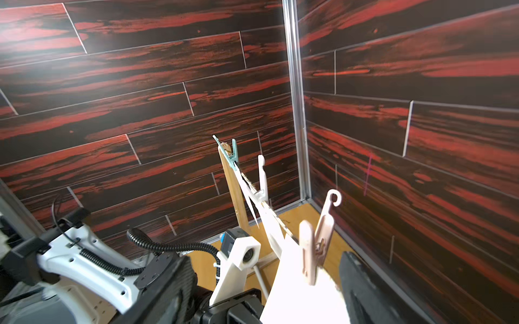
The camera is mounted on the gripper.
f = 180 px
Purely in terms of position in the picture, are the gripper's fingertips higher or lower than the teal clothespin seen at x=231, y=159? Lower
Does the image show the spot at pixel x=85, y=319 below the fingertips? Yes
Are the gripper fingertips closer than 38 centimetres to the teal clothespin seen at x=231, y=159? Yes
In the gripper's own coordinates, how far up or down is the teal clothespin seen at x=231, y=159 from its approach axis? Down 7.5 centimetres
